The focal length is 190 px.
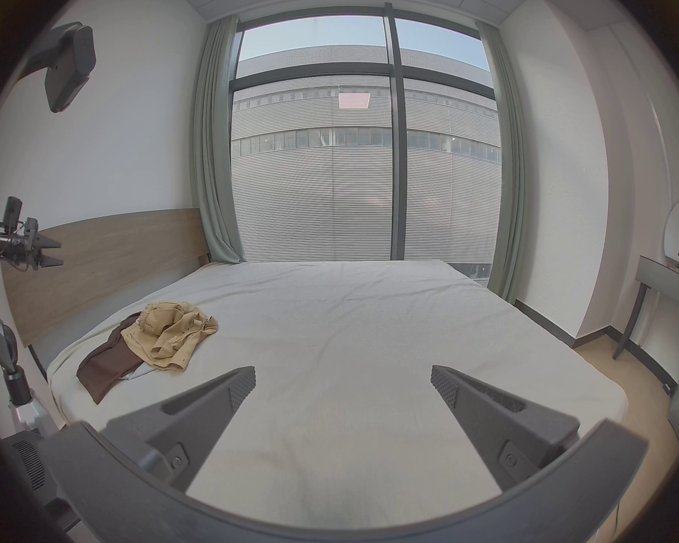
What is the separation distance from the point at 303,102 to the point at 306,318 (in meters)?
1.65

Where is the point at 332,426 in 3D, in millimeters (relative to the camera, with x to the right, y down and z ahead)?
(-14, 286, 291)

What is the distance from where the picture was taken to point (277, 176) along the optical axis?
1.40m

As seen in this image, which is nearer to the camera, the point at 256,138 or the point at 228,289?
the point at 228,289

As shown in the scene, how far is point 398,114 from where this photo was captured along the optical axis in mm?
1148

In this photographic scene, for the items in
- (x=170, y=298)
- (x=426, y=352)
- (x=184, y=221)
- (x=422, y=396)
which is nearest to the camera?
(x=422, y=396)

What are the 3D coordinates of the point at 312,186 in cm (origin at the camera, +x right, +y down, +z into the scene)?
(-21.3, -67.8, 143.1)

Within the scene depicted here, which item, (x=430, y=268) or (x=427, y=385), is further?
(x=430, y=268)

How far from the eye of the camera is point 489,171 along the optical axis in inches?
48.62

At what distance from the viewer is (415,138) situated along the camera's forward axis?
1223 millimetres

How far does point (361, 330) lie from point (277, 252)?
3.924 feet

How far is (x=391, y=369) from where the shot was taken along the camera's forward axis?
1.390 feet

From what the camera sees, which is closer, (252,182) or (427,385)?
(427,385)

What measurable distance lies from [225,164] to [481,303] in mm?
1872

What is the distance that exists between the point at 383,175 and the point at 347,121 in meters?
0.53

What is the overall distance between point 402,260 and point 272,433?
1408 mm

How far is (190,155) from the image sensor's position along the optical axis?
1.19 m

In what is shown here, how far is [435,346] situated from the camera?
19.26 inches

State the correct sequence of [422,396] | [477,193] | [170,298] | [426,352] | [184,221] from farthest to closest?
1. [477,193]
2. [184,221]
3. [170,298]
4. [426,352]
5. [422,396]

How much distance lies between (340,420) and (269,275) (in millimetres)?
998

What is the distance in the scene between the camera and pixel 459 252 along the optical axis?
144.9cm

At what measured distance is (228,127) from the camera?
47.02 inches

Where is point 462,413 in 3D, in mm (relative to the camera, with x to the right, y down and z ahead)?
(54, 63, 62)
